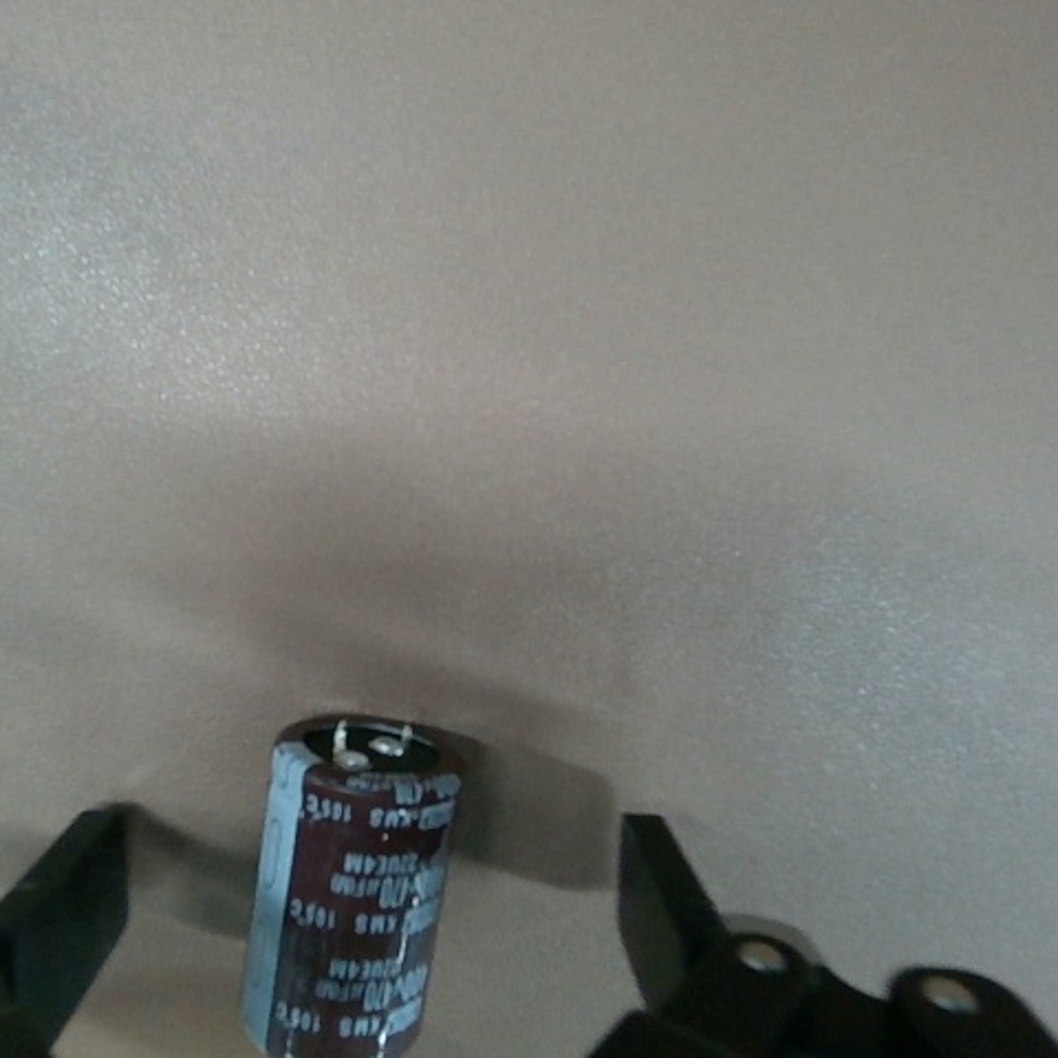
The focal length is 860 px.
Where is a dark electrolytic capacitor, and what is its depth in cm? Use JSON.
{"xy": [362, 799], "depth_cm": 12.1}
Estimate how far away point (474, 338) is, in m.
0.140
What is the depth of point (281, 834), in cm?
12.6
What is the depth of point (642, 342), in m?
0.142
